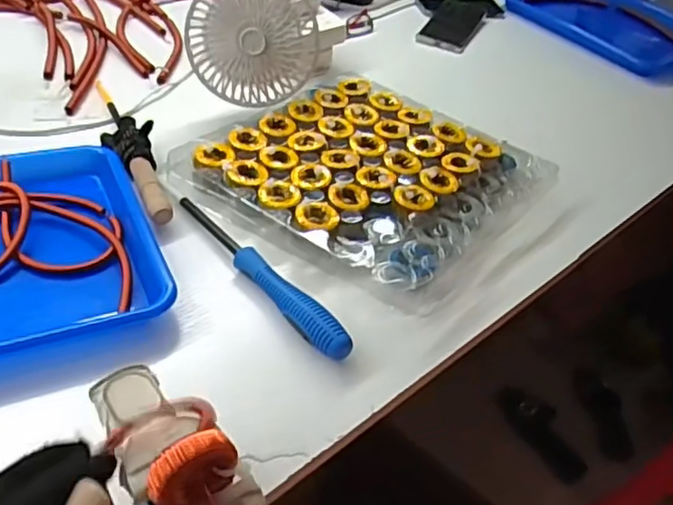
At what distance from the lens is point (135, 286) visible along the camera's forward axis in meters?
0.543

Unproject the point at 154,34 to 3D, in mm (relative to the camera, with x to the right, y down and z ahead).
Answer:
(-257, -307, 917)

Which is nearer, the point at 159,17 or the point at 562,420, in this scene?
the point at 159,17

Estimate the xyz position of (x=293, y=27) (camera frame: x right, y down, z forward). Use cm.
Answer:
(-4.8, -25.2, 73.0)

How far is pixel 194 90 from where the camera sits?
0.796m

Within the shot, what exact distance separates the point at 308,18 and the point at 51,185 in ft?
1.076

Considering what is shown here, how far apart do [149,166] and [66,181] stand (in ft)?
0.264

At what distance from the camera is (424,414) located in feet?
4.913

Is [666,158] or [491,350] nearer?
[666,158]

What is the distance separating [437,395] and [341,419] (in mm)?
1056

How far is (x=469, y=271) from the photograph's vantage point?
23.45 inches

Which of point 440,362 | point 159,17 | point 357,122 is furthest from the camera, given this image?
point 159,17

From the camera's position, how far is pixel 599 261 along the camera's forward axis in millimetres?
1317

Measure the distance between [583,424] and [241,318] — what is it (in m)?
1.074

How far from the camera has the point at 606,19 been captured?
1.189 metres

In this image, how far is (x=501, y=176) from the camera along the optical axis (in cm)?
69.2

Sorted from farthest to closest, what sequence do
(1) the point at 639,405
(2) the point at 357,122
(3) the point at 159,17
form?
(1) the point at 639,405 → (3) the point at 159,17 → (2) the point at 357,122

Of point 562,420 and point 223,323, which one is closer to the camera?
point 223,323

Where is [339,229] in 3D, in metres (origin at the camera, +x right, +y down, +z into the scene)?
(0.003, -0.021, 0.597)

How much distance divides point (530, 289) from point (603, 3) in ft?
2.705

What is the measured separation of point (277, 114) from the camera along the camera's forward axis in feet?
2.360

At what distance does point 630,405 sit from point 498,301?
954 millimetres

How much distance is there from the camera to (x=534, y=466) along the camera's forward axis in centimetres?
139.1
